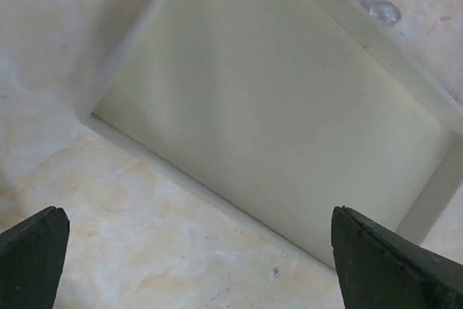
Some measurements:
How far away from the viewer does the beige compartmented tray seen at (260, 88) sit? It's about 10.5 inches away.
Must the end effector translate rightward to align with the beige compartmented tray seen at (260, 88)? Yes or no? yes
